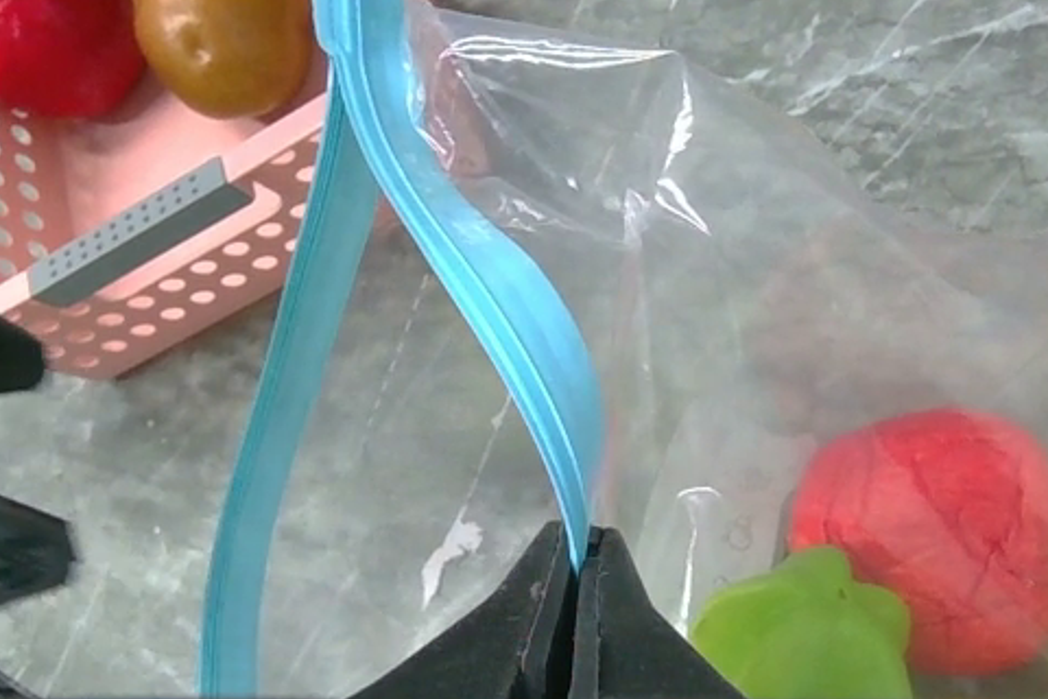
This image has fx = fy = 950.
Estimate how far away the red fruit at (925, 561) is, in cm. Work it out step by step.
Physical span ≈ 6.4 cm
Edges: (925, 413), (925, 671)
Apparent span = 671 - 413 = 258 px
Distance = focal length * physical span / apparent span = 950 * 6.4 / 258 = 23.6 cm
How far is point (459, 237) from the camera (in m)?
0.140
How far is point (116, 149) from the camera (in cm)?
41.5
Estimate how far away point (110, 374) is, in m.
0.387
